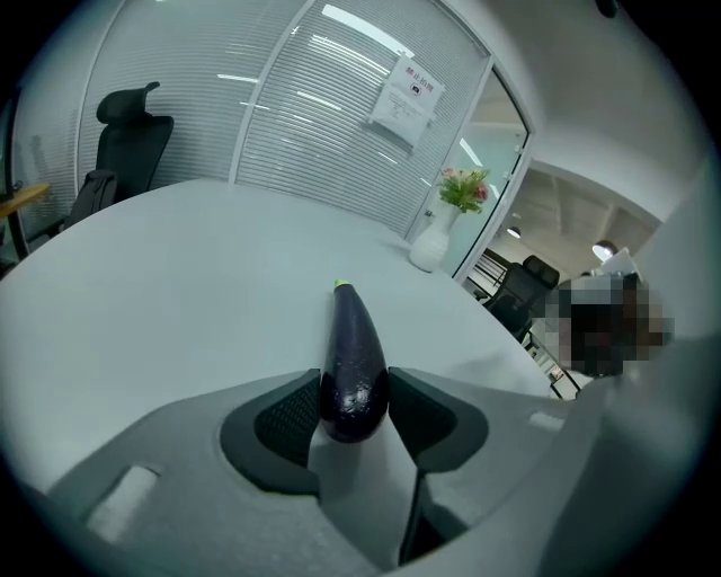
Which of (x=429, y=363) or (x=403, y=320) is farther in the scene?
(x=403, y=320)

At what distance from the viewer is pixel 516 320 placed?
1172 mm

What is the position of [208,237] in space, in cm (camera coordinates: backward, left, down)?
(-23.7, 26.9, -8.9)

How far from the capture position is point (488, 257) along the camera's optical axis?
6.150ft

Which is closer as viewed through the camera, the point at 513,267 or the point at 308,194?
the point at 308,194

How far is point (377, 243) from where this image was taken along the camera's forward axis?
563 millimetres

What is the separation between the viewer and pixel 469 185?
1.141ft

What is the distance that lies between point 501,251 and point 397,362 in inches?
244.16

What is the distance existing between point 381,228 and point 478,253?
1.33 meters

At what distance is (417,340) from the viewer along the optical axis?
0.23 meters

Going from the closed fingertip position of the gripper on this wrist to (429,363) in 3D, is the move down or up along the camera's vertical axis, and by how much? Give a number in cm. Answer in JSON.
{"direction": "down", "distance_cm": 4.4}

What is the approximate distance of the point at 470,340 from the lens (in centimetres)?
27.6

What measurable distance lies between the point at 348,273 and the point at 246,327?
0.20 m

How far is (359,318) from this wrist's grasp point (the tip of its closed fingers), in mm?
35

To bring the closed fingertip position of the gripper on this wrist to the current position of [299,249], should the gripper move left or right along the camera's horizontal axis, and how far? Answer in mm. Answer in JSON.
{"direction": "left", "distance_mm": 130}

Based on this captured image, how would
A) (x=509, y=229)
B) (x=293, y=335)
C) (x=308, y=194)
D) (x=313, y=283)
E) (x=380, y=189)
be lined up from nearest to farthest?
(x=293, y=335)
(x=313, y=283)
(x=308, y=194)
(x=380, y=189)
(x=509, y=229)

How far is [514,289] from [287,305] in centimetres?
175.7

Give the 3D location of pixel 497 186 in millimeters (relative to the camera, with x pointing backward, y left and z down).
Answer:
(-1261, -1349, -994)

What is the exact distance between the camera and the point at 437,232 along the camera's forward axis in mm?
453

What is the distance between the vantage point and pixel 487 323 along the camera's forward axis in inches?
14.70

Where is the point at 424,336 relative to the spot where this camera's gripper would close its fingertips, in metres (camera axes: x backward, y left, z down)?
(-0.130, -0.087, 0.020)

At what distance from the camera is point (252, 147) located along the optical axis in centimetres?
58.4

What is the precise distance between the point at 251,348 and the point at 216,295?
0.08m

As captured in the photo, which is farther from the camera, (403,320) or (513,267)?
(513,267)

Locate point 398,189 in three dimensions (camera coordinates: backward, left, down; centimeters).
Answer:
(-96.8, -23.7, -61.1)

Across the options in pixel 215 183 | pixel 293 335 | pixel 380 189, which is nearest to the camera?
pixel 293 335

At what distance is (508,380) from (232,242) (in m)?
0.54
